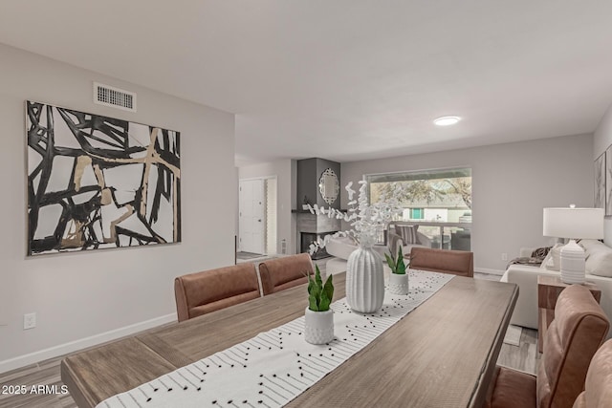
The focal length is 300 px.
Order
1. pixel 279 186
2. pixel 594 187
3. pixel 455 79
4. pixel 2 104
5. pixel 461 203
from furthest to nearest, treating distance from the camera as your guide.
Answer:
pixel 279 186 > pixel 461 203 > pixel 594 187 > pixel 455 79 > pixel 2 104

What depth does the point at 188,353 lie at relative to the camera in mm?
1001

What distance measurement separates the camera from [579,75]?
262 cm

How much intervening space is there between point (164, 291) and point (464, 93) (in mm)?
3660

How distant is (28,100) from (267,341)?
2.64m

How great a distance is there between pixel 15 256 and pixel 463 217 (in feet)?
21.3

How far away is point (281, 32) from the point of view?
2.00 meters

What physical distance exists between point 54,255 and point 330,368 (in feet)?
8.46

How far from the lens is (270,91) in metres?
3.00

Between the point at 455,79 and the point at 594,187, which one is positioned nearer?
the point at 455,79

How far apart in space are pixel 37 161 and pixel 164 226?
113cm

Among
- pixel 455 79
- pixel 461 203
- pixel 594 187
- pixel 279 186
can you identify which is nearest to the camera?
pixel 455 79

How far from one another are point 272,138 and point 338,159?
248 cm

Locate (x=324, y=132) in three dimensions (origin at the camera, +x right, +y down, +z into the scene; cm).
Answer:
(29, -110, 459)

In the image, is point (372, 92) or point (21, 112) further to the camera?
point (372, 92)

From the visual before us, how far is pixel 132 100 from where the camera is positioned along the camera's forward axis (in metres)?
2.82

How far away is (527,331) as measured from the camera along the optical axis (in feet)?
9.55

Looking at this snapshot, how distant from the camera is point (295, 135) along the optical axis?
4.76m

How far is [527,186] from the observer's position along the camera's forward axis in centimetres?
521

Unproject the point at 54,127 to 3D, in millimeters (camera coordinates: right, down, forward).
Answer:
(-1999, -607, 2369)

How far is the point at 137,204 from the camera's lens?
112 inches

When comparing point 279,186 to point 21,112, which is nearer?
point 21,112

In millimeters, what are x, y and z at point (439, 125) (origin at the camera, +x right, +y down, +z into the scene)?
(1855, -1091, 4152)
